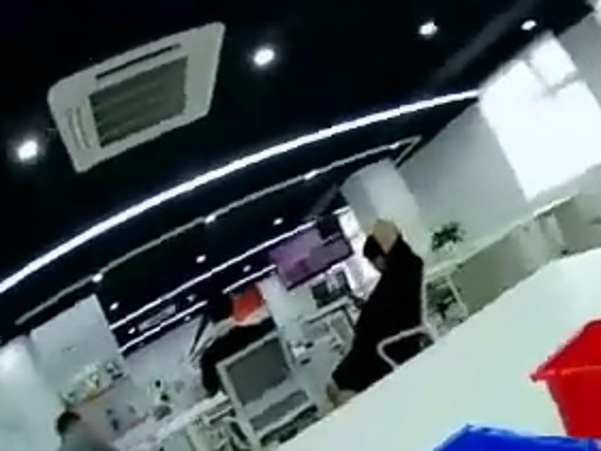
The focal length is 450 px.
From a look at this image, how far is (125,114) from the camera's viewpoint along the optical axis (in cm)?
247.2

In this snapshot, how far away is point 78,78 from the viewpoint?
203.5 centimetres

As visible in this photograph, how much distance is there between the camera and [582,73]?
134.62 inches

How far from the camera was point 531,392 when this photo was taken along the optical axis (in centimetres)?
47.0

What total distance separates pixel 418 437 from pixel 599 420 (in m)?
0.274

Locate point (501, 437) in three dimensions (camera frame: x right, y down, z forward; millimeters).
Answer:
(145, 146, 277)

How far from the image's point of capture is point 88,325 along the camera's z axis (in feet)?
11.557

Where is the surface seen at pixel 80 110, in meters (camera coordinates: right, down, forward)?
(-1.180, -0.684, 2.226)

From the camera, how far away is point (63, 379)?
130.32 inches

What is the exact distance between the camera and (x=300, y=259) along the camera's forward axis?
4.018m

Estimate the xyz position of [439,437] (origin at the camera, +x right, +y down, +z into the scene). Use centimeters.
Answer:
(17.0, 25.3, 49.2)

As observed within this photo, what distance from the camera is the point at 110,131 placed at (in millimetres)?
2515

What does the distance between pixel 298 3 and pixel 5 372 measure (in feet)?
12.844

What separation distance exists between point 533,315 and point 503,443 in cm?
57.5

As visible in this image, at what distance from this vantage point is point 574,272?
0.908 meters

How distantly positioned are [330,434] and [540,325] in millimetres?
413
